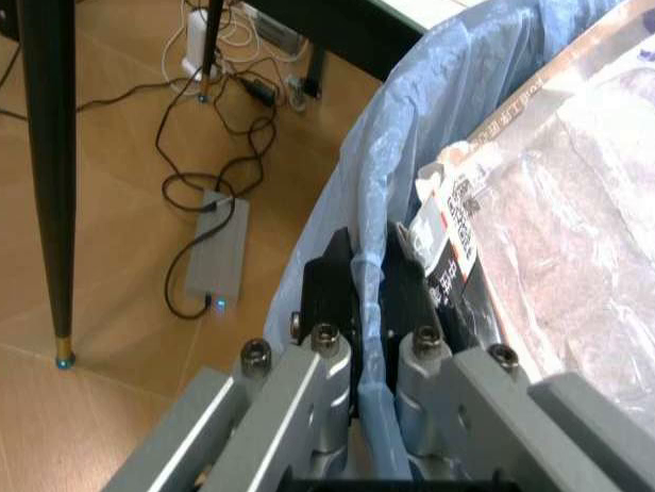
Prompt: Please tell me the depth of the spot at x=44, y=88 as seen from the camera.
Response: Its depth is about 38.3 centimeters.

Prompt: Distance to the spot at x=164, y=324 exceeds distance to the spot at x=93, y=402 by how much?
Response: The gap is 12.4 centimeters.

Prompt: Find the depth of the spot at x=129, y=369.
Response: Around 77.4 centimeters.

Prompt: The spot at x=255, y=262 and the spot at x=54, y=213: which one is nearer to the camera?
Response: the spot at x=54, y=213

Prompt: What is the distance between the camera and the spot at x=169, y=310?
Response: Somewhere near 86.5 centimeters.

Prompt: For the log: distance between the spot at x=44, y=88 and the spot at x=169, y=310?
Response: ~55.0 centimeters

